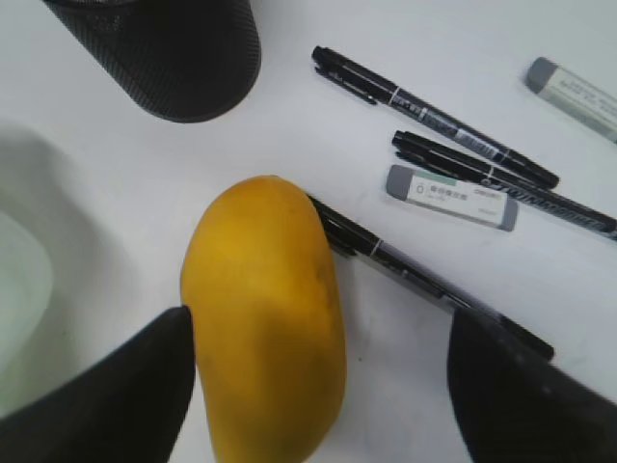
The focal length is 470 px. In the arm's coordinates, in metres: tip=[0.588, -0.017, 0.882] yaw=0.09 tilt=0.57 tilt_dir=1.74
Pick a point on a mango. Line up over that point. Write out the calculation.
Mango: pixel (265, 319)
Where the gripper would land: (327, 334)
Gap right in the image ≈ -0.018 m
Gap up in the image ≈ 0.008 m
Image right, in the arm's axes = (cos(yaw), sin(yaw)) = (cos(0.09), sin(0.09)) = (0.996, 0.090)
Image up, in the arm's axes = (-sin(yaw), cos(yaw)) = (-0.090, 0.996)
Move = gap right × image right + gap up × image up = -0.018 × (0.996, 0.090) + 0.008 × (-0.090, 0.996) = (-0.019, 0.006) m
New position = tip + move = (0.588, -0.017) + (-0.019, 0.006) = (0.569, -0.011) m
Length of the move = √((-0.019)² + 0.006²) = 0.01992 m
Lined up to begin with (within 0.02 m)? 0.01992 < 0.02, so yes
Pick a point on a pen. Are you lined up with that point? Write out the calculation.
Pen: pixel (424, 280)
Where the gripper would land: (327, 334)
Gap right in the image ≈ 0.046 m
Gap up in the image ≈ 0.025 m
Image right, in the arm's axes = (cos(yaw), sin(yaw)) = (cos(0.09), sin(0.09)) = (0.996, 0.090)
Image up, in the arm's axes = (-sin(yaw), cos(yaw)) = (-0.090, 0.996)
Move = gap right × image right + gap up × image up = 0.046 × (0.996, 0.090) + 0.025 × (-0.090, 0.996) = (0.044, 0.029) m
New position = tip + move = (0.588, -0.017) + (0.044, 0.029) = (0.632, 0.012) m
Length of the move = √(0.044² + 0.029²) = 0.053 m
Lined up (within 0.02 m)? 0.053 ≥ 0.02, so no
